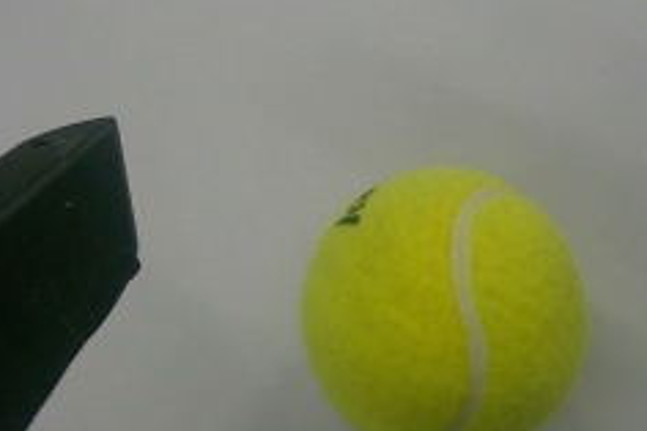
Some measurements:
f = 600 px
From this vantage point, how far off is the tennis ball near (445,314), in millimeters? ~111 millimeters
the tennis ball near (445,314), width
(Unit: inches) ~2.3 inches
